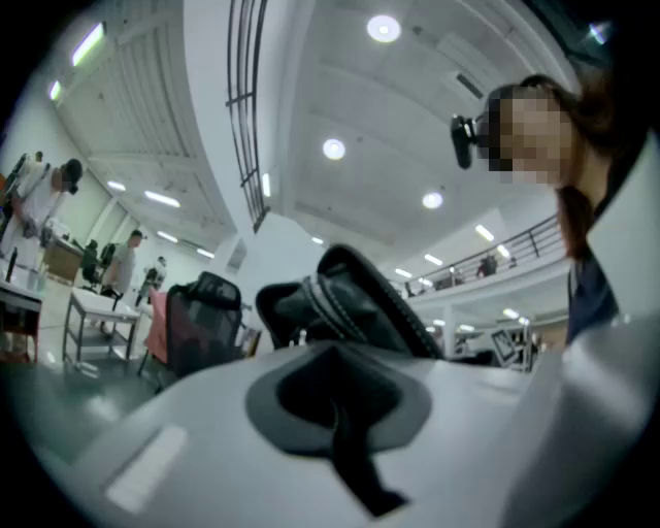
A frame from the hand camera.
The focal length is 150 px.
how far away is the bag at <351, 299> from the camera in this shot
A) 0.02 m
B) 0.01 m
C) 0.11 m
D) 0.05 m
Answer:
C
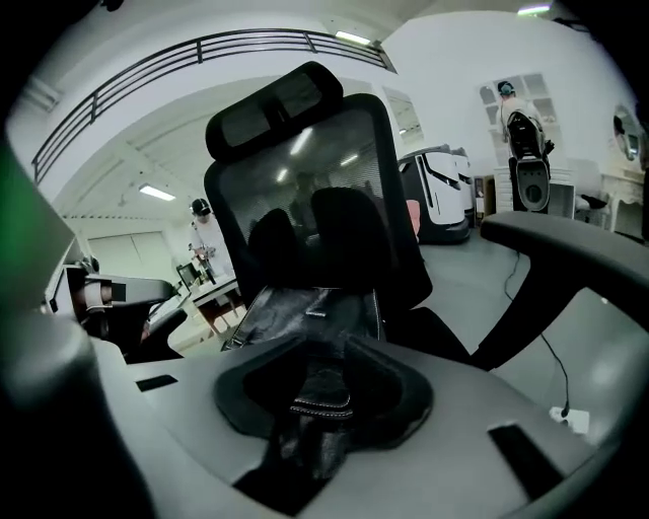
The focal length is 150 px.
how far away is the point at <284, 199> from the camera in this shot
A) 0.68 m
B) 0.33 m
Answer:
B
